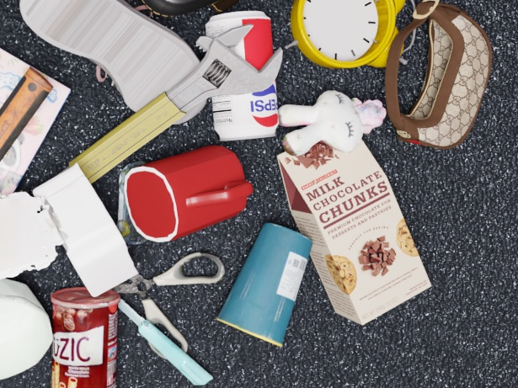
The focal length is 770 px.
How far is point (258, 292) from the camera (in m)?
0.82
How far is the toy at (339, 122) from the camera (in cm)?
84.5
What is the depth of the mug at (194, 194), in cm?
79.0
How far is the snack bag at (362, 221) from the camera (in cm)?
87.7
